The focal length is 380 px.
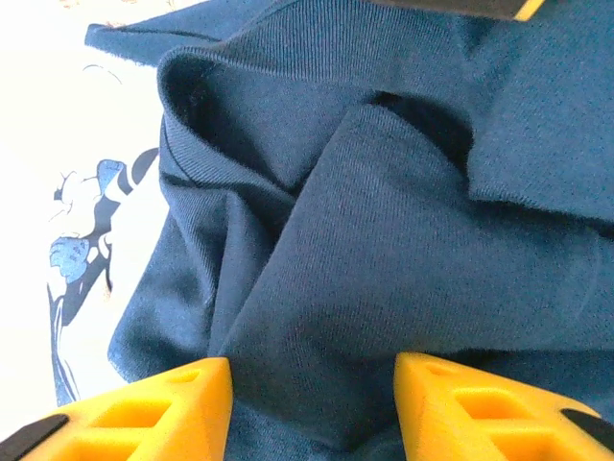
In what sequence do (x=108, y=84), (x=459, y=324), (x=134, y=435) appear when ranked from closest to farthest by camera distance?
(x=134, y=435) → (x=459, y=324) → (x=108, y=84)

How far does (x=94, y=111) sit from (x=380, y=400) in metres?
0.189

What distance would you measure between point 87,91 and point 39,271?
0.323ft

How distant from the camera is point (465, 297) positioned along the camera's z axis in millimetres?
82

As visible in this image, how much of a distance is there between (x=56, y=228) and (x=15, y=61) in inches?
3.80

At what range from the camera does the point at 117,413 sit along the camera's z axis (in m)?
0.069

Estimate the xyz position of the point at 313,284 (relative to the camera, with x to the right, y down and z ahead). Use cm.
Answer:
(0.1, 1.3, 8.9)

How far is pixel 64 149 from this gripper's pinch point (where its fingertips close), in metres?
0.182

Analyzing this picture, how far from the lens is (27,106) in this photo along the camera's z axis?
20.3cm

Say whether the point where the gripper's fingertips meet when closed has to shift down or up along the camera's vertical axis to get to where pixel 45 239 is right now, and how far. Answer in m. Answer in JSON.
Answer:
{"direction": "up", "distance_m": 0.031}

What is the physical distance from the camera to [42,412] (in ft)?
0.647

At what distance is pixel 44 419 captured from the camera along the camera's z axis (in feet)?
0.209

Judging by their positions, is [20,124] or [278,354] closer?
[278,354]

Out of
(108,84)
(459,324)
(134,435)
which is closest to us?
(134,435)

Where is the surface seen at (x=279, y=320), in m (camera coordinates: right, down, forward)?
(-0.007, 0.022, 0.091)

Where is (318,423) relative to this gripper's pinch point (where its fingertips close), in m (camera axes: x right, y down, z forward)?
(0.002, 0.013, 0.001)

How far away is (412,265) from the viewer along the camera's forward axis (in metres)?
0.085

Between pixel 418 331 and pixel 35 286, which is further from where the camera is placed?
pixel 35 286

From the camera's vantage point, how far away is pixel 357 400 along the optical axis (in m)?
0.095

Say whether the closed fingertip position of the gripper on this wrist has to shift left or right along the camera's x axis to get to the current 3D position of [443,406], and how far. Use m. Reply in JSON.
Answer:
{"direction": "right", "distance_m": 0.023}

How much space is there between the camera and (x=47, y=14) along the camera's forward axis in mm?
199

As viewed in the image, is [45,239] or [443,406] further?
[45,239]

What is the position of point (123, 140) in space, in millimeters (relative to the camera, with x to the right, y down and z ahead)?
(-91, -44, 183)

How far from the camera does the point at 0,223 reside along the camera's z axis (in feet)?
0.680

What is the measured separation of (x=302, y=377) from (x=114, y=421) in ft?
0.133

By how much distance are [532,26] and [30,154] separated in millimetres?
234

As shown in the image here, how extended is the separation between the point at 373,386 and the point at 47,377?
189 mm
